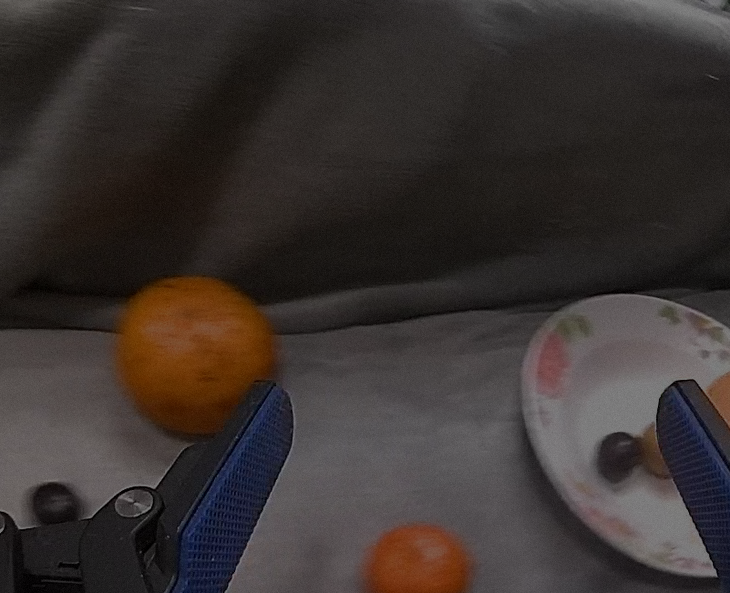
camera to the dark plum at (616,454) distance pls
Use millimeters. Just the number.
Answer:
242
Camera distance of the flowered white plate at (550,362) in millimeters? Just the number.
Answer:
275
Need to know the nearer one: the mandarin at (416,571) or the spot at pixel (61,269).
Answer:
mandarin at (416,571)
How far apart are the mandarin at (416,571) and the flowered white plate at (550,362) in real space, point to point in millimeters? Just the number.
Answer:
134
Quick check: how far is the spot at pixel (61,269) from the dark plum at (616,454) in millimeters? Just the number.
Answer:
293
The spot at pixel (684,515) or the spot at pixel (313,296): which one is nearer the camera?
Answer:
spot at pixel (684,515)
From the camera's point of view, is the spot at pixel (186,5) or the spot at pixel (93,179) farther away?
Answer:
spot at pixel (93,179)
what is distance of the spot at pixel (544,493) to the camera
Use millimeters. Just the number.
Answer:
249
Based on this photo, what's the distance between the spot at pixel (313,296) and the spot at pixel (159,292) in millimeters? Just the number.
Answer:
98
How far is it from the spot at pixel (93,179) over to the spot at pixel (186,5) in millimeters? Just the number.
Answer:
83
